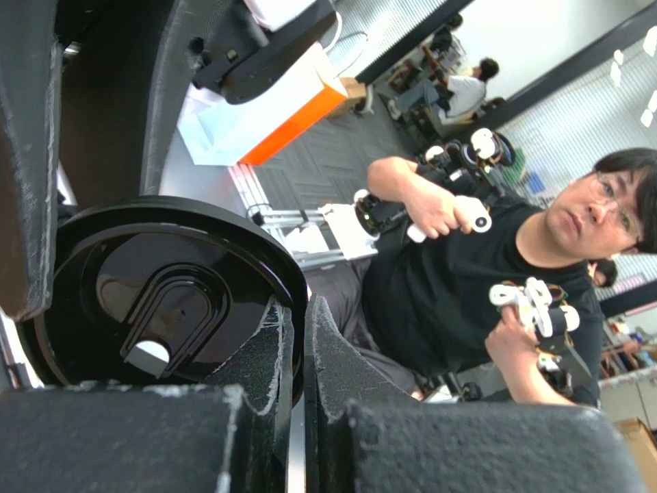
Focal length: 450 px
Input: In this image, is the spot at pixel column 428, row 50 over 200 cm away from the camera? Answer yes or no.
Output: yes
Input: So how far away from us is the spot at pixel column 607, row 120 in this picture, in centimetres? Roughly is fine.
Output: 351 cm
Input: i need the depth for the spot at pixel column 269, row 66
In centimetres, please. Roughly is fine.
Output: 40 cm
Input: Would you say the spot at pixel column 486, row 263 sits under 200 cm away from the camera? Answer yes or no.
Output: yes
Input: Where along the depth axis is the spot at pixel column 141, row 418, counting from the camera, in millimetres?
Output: 31 mm
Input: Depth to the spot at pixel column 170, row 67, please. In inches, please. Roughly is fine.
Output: 5 in
